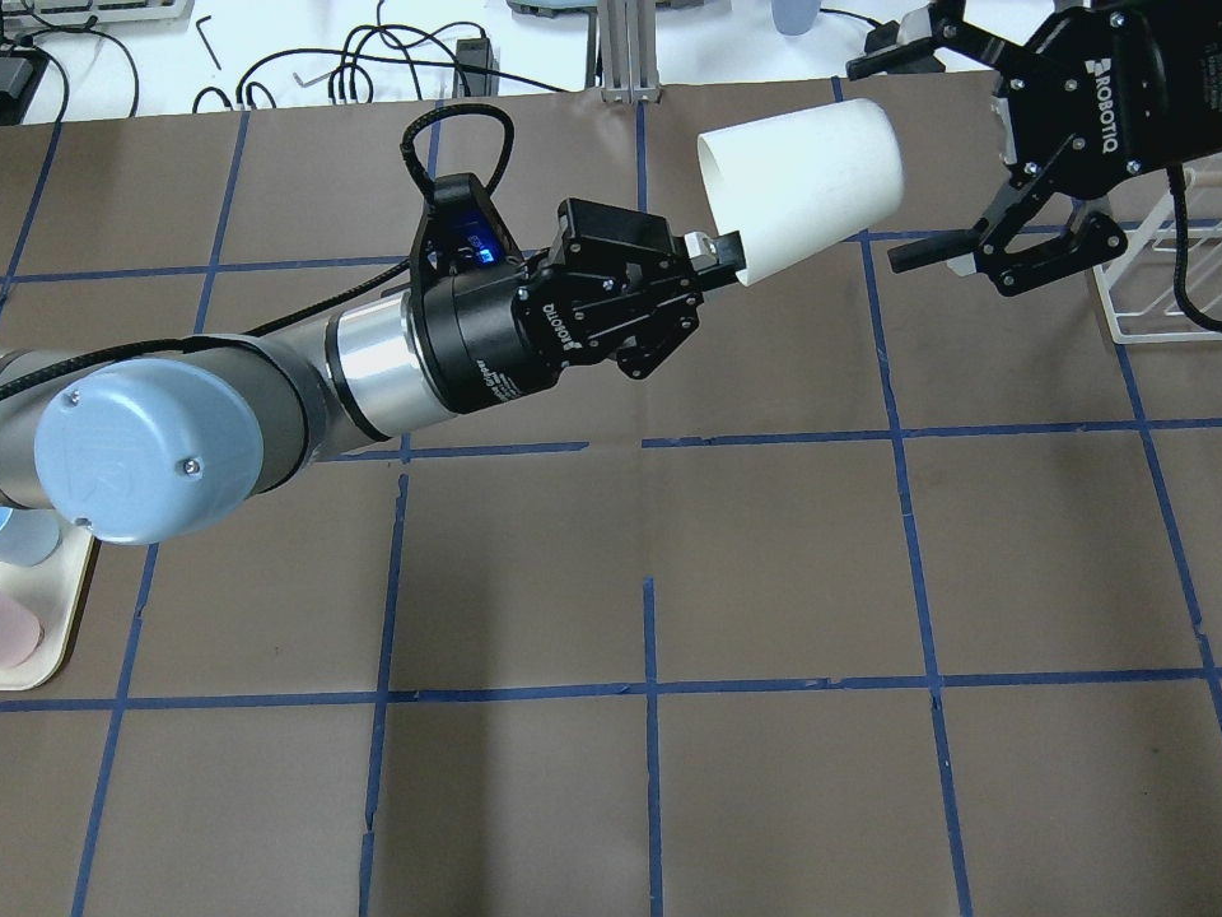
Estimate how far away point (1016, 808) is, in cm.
73.0
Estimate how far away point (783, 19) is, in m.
1.190
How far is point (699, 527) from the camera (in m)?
0.842
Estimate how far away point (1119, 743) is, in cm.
74.6
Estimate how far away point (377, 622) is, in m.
0.826
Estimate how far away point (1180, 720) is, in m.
0.748
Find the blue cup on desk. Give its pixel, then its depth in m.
(792, 17), 1.178 m
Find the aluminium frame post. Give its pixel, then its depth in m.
(629, 28), 0.972 m
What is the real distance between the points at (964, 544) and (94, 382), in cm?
71.6
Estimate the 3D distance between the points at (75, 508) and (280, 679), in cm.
48.0
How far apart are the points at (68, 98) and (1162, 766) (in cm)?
152.2
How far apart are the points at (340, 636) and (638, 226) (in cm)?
53.9
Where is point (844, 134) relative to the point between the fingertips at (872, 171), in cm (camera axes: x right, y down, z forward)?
-1.8, -1.0, -2.0
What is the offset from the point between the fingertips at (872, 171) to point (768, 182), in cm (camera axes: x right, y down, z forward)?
-5.4, 1.3, -2.3
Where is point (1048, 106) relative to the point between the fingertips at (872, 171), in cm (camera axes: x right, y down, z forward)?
6.8, -1.7, -3.5
